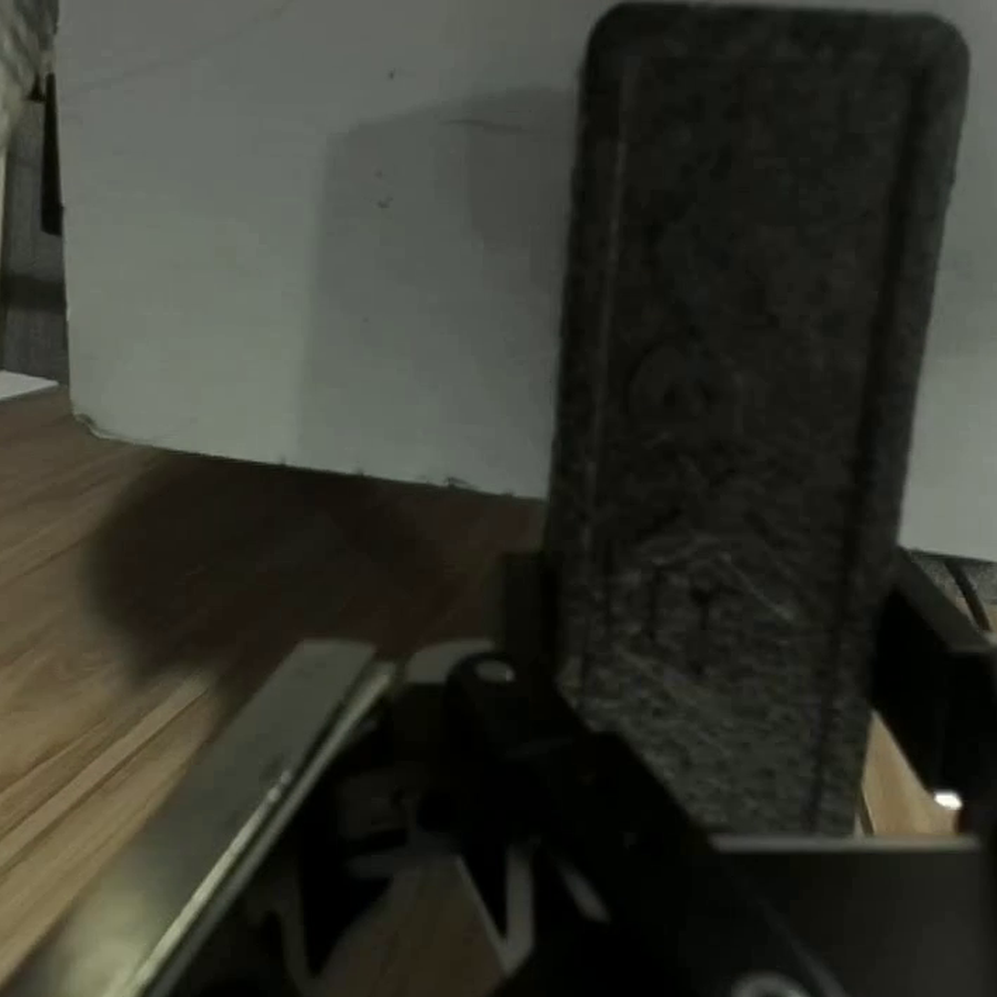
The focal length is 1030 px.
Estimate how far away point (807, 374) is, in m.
0.143
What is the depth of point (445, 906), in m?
0.499
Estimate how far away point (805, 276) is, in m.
0.140
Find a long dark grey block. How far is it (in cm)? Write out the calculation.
Position in the image: (755, 311)
Endpoints: (557, 400), (912, 430)
Size in pixels = √((912 - 557)² + (430 - 400)²) = 356 px
Actual size ≈ 5.0 cm
Depth = focal length · actual size / size in pixels = 1030 · 5.0 / 356 = 14.5 cm
